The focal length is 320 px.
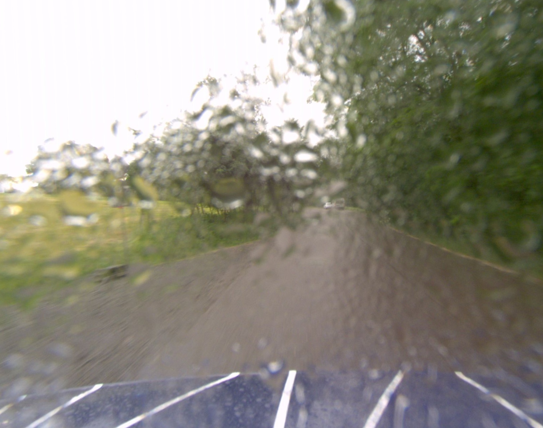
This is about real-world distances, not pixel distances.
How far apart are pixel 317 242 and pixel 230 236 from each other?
15.4ft

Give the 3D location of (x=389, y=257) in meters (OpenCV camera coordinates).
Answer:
(3.71, 1.33, 9.80)

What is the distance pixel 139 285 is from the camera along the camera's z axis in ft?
25.0

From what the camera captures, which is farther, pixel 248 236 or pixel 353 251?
pixel 248 236

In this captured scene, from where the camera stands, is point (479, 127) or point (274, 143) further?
point (274, 143)

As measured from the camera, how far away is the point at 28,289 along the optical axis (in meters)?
7.47

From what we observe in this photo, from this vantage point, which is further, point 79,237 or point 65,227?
point 65,227

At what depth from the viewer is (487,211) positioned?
7.93 m

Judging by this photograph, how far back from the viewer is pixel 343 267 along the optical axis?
28.4 ft

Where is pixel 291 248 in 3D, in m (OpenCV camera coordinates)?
(0.81, 1.29, 12.29)

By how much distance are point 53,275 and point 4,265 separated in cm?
177

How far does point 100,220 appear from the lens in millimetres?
23418

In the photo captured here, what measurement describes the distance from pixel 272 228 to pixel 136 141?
9.83 metres

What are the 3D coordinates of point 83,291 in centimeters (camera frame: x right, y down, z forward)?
(-410, 170, 749)

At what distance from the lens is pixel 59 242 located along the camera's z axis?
13247mm

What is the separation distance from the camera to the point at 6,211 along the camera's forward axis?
2448 cm

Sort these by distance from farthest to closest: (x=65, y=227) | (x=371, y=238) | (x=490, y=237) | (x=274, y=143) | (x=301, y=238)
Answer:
1. (x=274, y=143)
2. (x=65, y=227)
3. (x=301, y=238)
4. (x=371, y=238)
5. (x=490, y=237)

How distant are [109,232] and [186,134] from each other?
6226 mm

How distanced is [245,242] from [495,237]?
10631 mm

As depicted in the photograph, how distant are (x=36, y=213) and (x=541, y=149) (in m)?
29.3

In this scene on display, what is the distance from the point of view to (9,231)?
16.1m

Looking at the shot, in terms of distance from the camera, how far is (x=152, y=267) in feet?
33.7

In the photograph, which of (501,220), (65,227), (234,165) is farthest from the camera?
(234,165)
